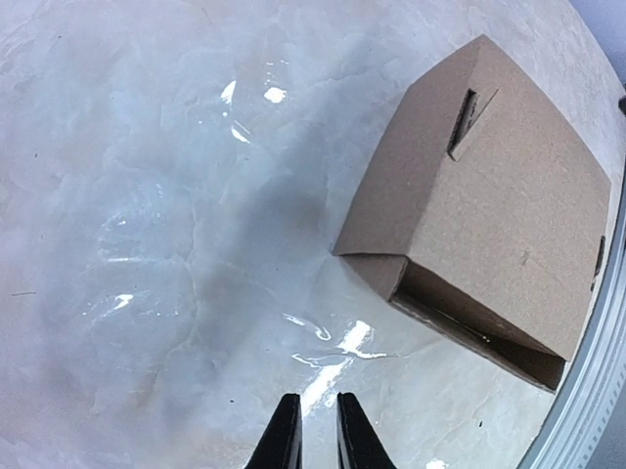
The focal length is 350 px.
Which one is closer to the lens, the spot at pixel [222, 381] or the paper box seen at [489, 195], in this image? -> The paper box seen at [489, 195]
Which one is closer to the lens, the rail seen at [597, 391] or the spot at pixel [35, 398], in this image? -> The spot at pixel [35, 398]
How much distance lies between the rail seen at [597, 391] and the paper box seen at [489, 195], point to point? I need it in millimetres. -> 301 millimetres
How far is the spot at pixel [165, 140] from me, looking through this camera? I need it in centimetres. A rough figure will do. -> 13 centimetres
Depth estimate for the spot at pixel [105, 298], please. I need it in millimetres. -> 119 millimetres
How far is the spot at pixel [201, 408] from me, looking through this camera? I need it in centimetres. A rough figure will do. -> 13 centimetres
